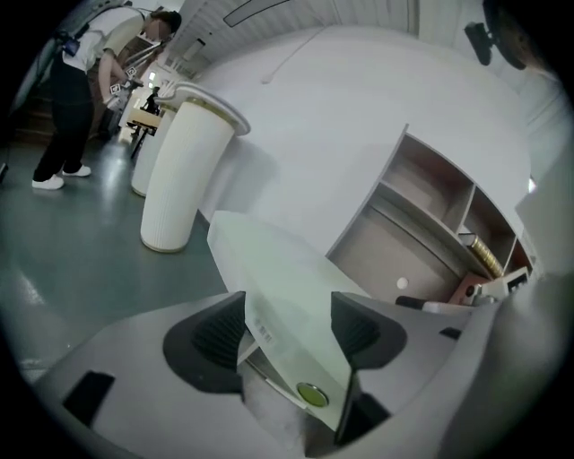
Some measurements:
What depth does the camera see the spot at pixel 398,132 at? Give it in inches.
Roughly 13.3in from the viewpoint.
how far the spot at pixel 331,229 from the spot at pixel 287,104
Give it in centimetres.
About 83.3cm, straight-line.
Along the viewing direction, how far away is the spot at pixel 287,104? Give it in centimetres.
67.3cm from the camera.
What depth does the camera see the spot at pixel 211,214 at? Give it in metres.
About 0.916m from the camera.
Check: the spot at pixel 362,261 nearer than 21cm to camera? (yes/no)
No
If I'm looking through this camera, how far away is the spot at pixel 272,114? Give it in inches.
Somewhere near 28.3in.
